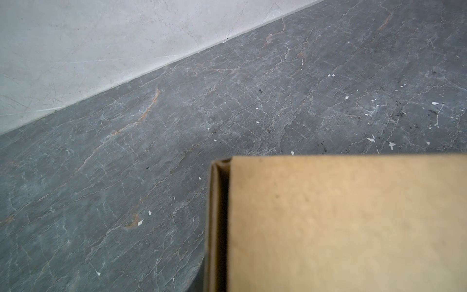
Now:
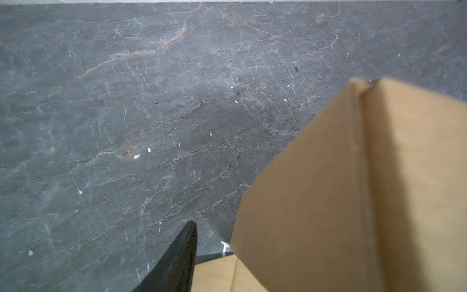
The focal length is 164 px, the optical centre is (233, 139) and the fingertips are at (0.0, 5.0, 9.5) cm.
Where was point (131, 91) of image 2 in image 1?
[124, 165]
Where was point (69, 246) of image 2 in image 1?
out of view
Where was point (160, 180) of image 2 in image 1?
[165, 238]
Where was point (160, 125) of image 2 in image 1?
[154, 186]
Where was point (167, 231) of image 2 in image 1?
[181, 284]
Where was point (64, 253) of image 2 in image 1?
out of view
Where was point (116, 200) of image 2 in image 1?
[131, 270]
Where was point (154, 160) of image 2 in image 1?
[156, 221]
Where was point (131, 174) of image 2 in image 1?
[139, 240]
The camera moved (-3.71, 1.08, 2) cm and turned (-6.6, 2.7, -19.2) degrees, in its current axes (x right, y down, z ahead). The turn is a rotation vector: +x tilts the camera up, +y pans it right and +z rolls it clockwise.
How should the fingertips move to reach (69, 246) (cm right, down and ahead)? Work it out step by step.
In image 1: out of view, so can't triangulate
Depth by eye ~ 14.5 cm
Right of the camera ~ -14.6 cm
Down from the camera ~ 8.9 cm
From the fingertips = (right, down, depth) - fingertips = (-14.6, 8.9, 14.5) - (0.0, 5.0, 9.5) = (-14.6, 3.9, 5.0) cm
Is that point where the fingertips would close? no
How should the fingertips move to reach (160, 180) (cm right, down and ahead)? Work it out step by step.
In image 1: (165, 238)
Lens distortion: small
Corrected for the turn = (165, 238) rotated by (6.6, -2.7, 19.2) degrees = (135, 189)
Shift in x = 135 - 160 = -25 px
Pixels from centre = 135 - 233 = -98 px
Depth = (focal length * move right - pixels from centre * move ahead) / shift = (164 * (-3.71) - (-98) * 2) / (-25) = (-608.44 - (-196)) / (-25) = -412.44 / (-25) = 16.5 cm
Right of the camera ~ -7.3 cm
Down from the camera ~ 3.9 cm
From the fingertips = (right, down, depth) - fingertips = (-7.3, 3.9, 16.5) - (0.0, 5.0, 9.5) = (-7.3, -1.1, 7.0) cm
Is that point where the fingertips would close? no
